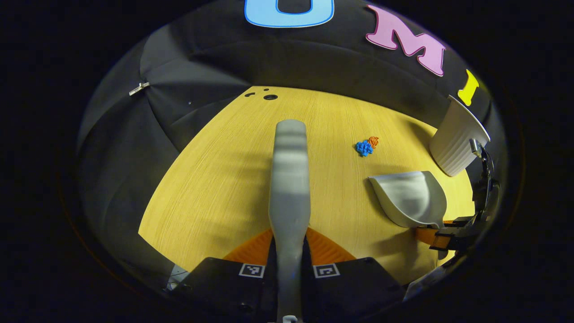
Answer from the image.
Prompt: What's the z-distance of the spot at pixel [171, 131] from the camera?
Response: Around 515 mm

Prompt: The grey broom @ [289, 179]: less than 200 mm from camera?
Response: Yes

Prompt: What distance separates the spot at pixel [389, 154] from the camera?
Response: Around 317 mm

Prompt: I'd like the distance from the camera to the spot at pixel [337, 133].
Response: Around 369 mm

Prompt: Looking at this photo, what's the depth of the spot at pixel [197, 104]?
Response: Around 545 mm

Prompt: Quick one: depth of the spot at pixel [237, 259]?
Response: Around 78 mm

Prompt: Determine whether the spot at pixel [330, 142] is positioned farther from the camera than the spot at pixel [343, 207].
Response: Yes

